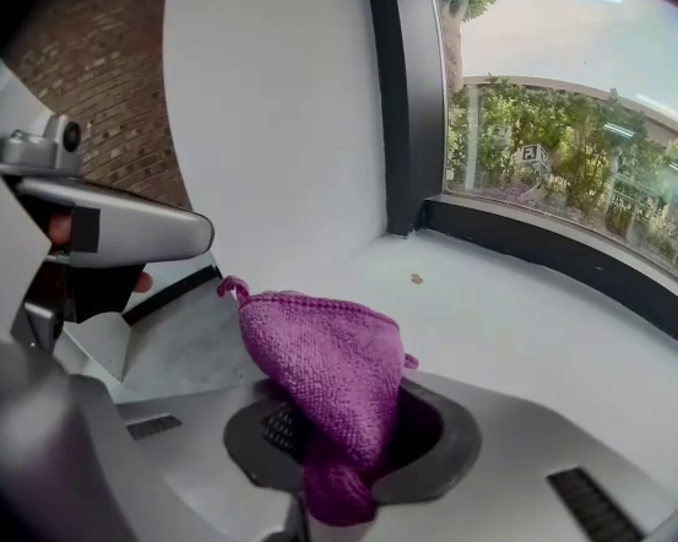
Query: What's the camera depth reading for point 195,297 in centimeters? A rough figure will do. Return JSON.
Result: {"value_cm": 98}
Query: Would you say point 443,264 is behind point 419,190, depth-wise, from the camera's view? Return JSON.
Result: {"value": false}
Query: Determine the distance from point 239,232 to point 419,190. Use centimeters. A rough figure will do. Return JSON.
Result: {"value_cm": 25}
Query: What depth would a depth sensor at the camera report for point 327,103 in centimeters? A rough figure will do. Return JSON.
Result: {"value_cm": 17}
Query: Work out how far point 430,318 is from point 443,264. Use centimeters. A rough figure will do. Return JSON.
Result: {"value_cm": 9}
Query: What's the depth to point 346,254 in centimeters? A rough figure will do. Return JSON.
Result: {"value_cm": 27}
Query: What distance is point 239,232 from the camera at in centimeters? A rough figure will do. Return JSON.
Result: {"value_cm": 17}
